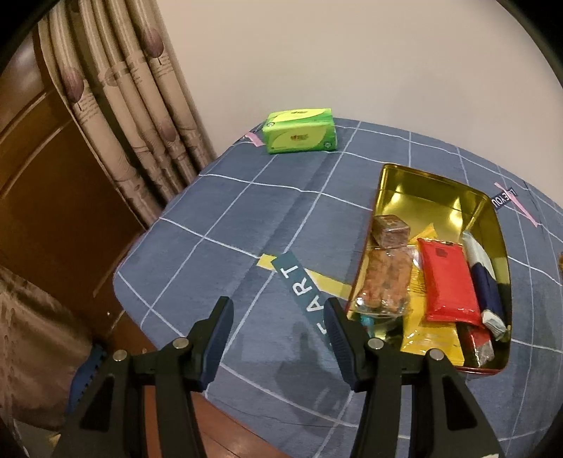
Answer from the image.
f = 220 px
### Give the depth of the similar biscuit packet at 385,278 relative to the camera.
[A] 16.9 centimeters [B] 35.9 centimeters
A

### Which sits closer to the camera, the spot at pixel 326,87 or the green tissue pack at 299,135, in this frame?
[A] the spot at pixel 326,87 [B] the green tissue pack at 299,135
B

### If I'm looking through this camera, how far away is the small brown cube at 391,231?
[A] 68.3 centimeters [B] 10.7 centimeters [C] 36.9 centimeters [D] 19.9 centimeters
D

### Which has the larger distance to the camera, the red packet at 449,278 or the tin at 415,183?
[A] the red packet [B] the tin
B

### Depth difference? the spot at pixel 351,293 vs. the spot at pixel 403,376.
[A] 2.5 centimeters [B] 5.2 centimeters [C] 21.1 centimeters [D] 10.4 centimeters
D

### Can you tell if the spot at pixel 373,177 is more than 70 centimeters away from the camera?
[A] Yes [B] No
B

### distance camera the spot at pixel 124,194
[A] 38.3 centimeters [B] 93.4 centimeters [C] 59.8 centimeters
C

